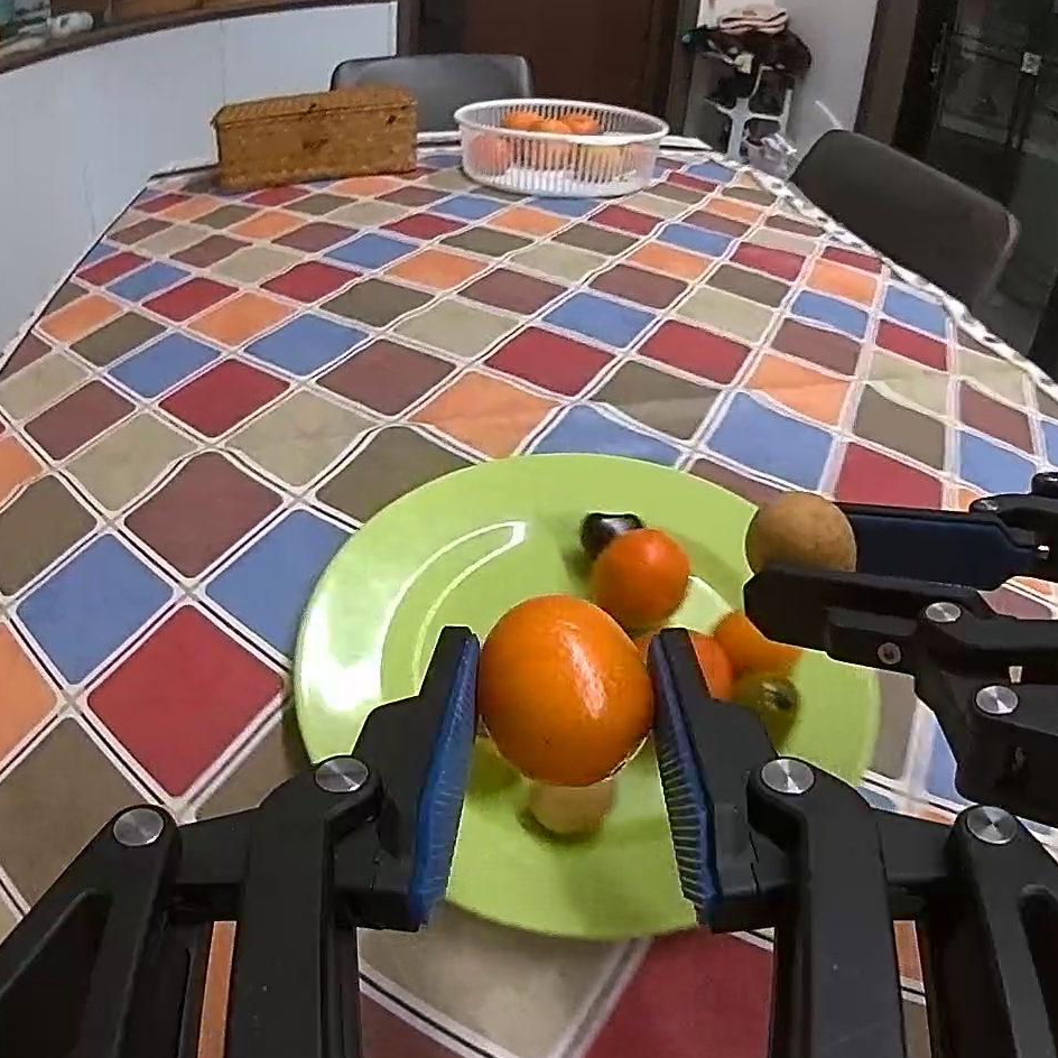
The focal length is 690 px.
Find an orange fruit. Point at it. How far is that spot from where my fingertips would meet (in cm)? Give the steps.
Where the fingertips would meet: at (562, 653), depth ≈ 13.1 cm
Orange fruit: at (560, 679), depth ≈ 10.7 cm
Forward = object depth - fingertip depth = 10.7 - 13.1 = -2.4 cm
Right of the fingertips ≈ 0.0 cm
Down from the fingertips ≈ -0.2 cm
Straight-line distance = √(forward² + right² + down²) = √((-2.4)² + 0.0² + (-0.2)²) = 2.4 cm
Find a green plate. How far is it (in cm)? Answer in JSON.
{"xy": [486, 538], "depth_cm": 30.0}
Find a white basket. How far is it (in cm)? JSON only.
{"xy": [536, 163], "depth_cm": 75.6}
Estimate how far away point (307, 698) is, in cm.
21.9
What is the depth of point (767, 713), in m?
0.222
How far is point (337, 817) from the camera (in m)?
0.072
